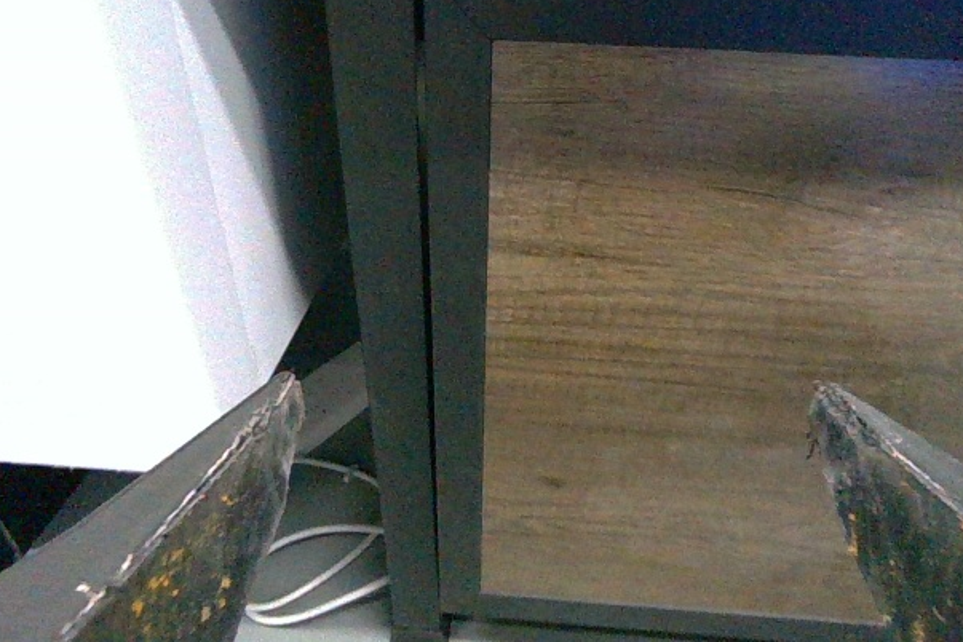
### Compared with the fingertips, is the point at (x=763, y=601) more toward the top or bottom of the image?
bottom

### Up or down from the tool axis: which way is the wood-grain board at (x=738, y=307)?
down

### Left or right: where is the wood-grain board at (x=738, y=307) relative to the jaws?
right

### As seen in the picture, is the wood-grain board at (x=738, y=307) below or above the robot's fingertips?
above

